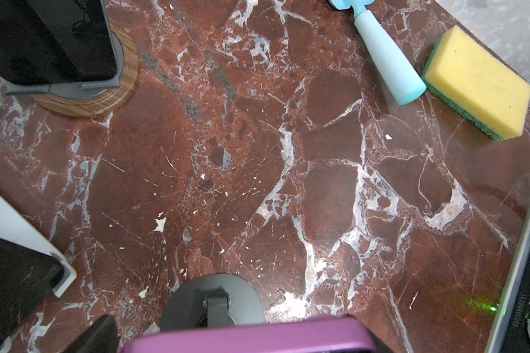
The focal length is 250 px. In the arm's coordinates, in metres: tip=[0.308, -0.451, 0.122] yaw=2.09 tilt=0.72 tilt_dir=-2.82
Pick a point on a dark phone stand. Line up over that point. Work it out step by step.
Dark phone stand: at (212, 299)
Where the gripper would land: (226, 331)
Error right in the image: about 0.006 m (measured in the arm's xy plane; from this camera angle, the point appears left of the landing spot)
Error up in the image: about -0.005 m (measured in the arm's xy plane; from this camera angle, the point appears above the landing spot)
Image right, in the arm's axes = (cos(yaw), sin(yaw)) = (cos(2.09), sin(2.09)) = (-0.496, 0.868)
Image up, in the arm's axes = (-sin(yaw), cos(yaw)) = (-0.868, -0.496)
Move = error right * image right + error up * image up = 0.006 * (-0.496, 0.868) + (-0.005) * (-0.868, -0.496) = (0.001, 0.008) m
Goal = tip + move = (0.308, -0.451) + (0.001, 0.008) = (0.309, -0.443) m
Distance to move = sqrt(0.001^2 + 0.008^2) = 0.008 m
Lined up before the move (within 0.02 m)? 0.008 < 0.02, so yes
